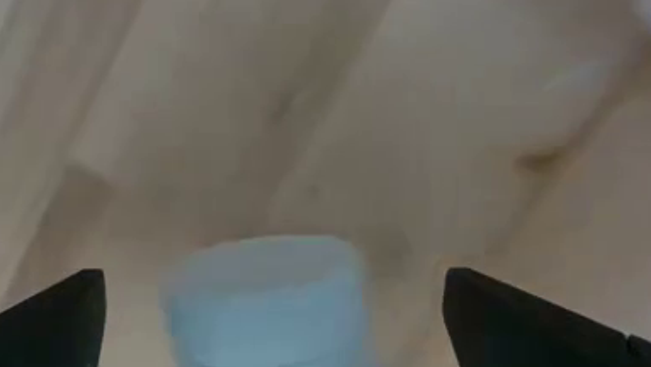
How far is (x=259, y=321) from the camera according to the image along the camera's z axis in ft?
0.313

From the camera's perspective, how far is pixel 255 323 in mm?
95

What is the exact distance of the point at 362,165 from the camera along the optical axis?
12.0 centimetres

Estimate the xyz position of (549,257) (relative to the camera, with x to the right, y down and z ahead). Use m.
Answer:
(0.046, 0.016, 0.123)

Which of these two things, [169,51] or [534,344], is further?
[169,51]

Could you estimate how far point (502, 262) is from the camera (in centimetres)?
12.3

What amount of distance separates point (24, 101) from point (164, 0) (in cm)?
4.0

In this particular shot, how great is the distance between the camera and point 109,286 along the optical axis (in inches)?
4.90

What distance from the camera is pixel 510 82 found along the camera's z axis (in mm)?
117

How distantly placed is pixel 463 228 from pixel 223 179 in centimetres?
5.2

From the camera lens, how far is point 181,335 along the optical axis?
0.321 feet

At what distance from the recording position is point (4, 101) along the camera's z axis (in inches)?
4.62

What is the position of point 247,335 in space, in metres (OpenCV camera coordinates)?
(-0.014, 0.027, 0.095)

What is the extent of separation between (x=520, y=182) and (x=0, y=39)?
0.116 meters

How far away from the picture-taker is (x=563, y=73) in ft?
0.384

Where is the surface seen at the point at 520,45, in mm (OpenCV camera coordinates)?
(37, -27, 116)

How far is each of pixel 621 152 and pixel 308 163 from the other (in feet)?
0.201

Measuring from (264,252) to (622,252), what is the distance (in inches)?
2.89

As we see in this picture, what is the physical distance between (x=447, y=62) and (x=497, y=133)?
0.018 m

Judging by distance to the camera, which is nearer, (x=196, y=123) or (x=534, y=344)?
(x=534, y=344)
